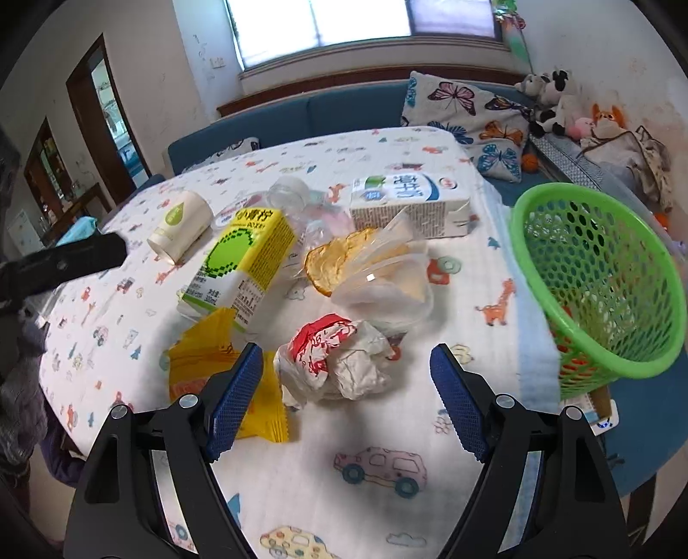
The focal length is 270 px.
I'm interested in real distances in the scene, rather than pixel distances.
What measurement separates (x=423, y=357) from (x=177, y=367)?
0.170 metres

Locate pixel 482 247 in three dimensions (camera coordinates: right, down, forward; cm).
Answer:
(12.2, -2.6, 21.5)

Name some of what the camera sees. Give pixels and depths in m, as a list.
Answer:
- crumpled red-and-white wrapper (340, 363): 0.124 m

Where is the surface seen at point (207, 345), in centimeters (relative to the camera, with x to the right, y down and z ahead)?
(-8.4, 4.1, 14.2)

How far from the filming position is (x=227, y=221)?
0.295 m

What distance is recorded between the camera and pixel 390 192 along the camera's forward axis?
230mm

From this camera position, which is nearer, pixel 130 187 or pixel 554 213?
pixel 554 213

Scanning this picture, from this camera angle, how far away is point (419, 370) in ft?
0.515

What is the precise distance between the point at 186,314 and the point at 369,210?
17.5cm

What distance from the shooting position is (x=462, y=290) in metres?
0.191

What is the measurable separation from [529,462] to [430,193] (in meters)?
0.221

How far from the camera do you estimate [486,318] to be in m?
0.170

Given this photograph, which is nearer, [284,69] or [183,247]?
[183,247]

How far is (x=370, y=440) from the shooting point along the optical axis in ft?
0.432

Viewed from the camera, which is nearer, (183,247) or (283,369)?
(283,369)

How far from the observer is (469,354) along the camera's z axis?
0.155 m

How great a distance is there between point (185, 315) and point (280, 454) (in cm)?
12.8

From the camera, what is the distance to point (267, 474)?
0.122 meters
